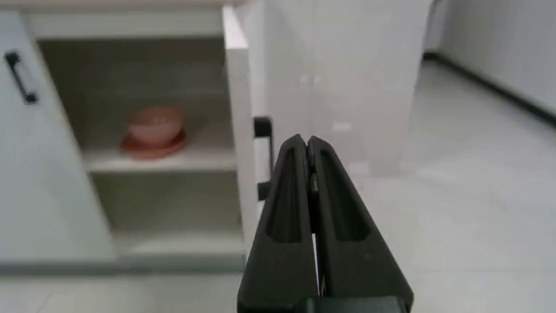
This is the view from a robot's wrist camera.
the point at x=171, y=308 or the point at x=399, y=153 nearer to camera
Answer: The point at x=171, y=308
Estimate the distance from the camera to the point at x=417, y=236.
Answer: Approx. 1.057 metres
Looking at this photo, is the point at x=51, y=27 farther from the camera than the point at x=483, y=180? Answer yes or no.
Answer: No
Quick one: depth of the point at x=445, y=145?
Answer: Approx. 1.487 metres
how far is it the point at x=51, y=27 to the point at x=417, y=236
Answer: Approx. 1.122 metres
What's the camera's distance to the point at x=121, y=310?
Answer: Approx. 0.884 metres
